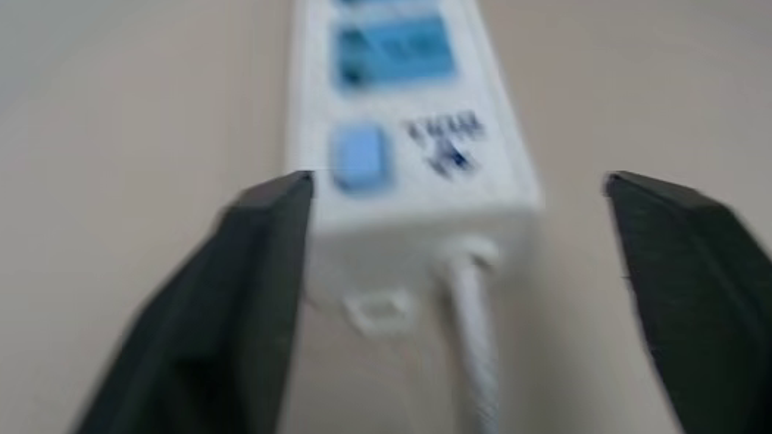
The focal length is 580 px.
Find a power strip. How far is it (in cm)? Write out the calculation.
Location: (402, 121)
Edge pixels: (288, 123), (504, 90)
Size in the image = √((504 − 288)² + (123 − 90)²) = 219 px
Physical size ≈ 5.6 cm
Distance from the camera = focal length × physical size ÷ size in the image = 580 × 5.6 ÷ 219 = 14.8 cm
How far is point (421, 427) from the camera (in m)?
0.127
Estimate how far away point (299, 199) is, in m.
0.096
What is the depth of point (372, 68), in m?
0.160
